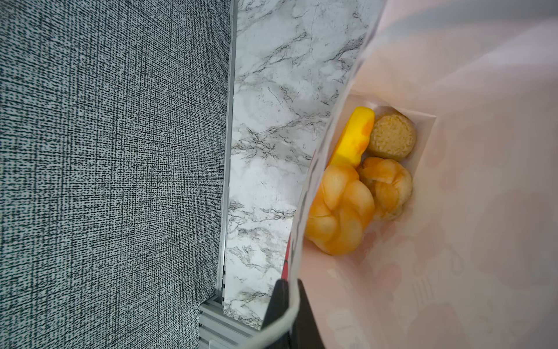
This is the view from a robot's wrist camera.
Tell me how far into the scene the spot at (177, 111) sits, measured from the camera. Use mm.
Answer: The depth is 372mm.
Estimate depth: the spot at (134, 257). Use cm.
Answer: Estimated at 32.4cm.
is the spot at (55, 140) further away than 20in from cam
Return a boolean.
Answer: false
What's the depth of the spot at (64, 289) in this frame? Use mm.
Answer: I'd say 253mm.
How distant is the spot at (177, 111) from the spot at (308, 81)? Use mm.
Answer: approx 252mm
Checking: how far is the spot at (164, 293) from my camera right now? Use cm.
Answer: Looks like 37.3cm.
